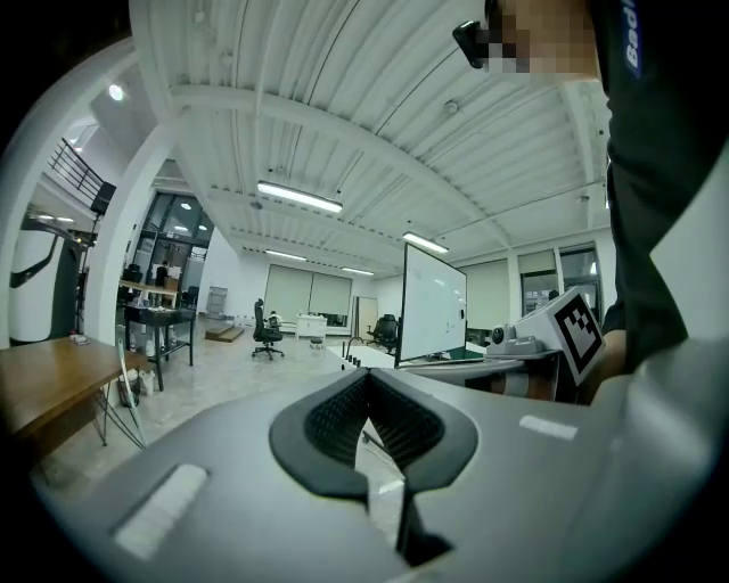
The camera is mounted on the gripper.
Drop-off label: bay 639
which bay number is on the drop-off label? bay 639
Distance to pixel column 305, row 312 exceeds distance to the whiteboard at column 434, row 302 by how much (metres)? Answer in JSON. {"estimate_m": 3.95}
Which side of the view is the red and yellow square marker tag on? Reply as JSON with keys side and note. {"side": "right", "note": "the square marker tag is black and white, not red and yellow"}
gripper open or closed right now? closed, tips together
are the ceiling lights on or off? on
